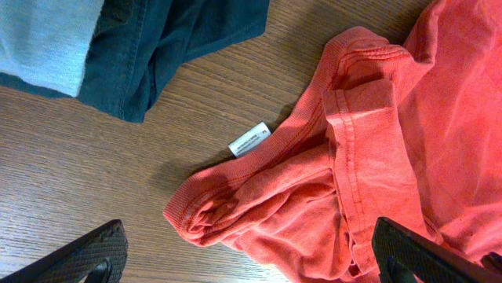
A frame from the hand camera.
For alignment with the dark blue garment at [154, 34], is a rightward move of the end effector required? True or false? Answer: False
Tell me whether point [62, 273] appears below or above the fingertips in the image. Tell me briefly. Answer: Point [62, 273] appears below the fingertips in the image.
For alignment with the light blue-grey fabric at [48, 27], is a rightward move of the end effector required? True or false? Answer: False
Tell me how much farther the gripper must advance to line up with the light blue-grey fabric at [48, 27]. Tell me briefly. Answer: The light blue-grey fabric at [48, 27]: 3.7 centimetres.
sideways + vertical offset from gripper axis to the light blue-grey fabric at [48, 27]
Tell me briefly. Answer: Go 7.9 centimetres to the left and 6.9 centimetres up.
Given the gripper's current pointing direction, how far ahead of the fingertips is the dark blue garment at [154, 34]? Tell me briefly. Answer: 7.9 centimetres ahead.
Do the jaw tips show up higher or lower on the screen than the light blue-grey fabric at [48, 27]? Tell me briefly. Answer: In the camera image, the jaw tips appear lower than the light blue-grey fabric at [48, 27].
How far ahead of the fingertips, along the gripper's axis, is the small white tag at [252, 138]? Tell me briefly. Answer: The small white tag at [252, 138]: 11.0 centimetres.
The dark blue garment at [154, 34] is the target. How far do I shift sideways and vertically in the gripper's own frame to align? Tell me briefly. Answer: It's 5.3 centimetres to the left and 6.4 centimetres up.
